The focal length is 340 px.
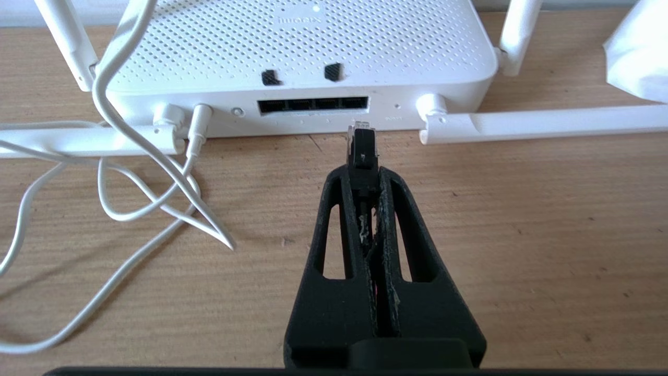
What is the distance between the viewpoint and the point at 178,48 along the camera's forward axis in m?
0.17

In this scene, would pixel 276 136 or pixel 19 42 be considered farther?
pixel 19 42

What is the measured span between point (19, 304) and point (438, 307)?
0.16m

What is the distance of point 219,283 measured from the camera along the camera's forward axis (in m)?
0.14

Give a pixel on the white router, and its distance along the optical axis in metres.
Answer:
[302, 62], 0.160 metres

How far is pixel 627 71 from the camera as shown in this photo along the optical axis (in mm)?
199

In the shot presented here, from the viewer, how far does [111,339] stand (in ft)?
0.42

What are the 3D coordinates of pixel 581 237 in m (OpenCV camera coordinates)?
(0.109, 0.020, 0.151)

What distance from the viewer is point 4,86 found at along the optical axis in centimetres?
20.3

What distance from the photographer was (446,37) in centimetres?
16.8

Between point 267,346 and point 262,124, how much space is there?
0.10 metres

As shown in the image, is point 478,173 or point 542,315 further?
point 478,173

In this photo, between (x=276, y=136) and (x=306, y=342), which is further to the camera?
(x=276, y=136)

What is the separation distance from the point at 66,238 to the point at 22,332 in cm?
3.9

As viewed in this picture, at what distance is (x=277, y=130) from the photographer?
0.580 ft

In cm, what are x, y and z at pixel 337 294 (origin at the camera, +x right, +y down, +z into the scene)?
(0.0, 2.3, 7.8)

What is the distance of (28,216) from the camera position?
0.16m

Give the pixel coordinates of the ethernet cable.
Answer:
(362,149)

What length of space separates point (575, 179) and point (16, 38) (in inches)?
13.74
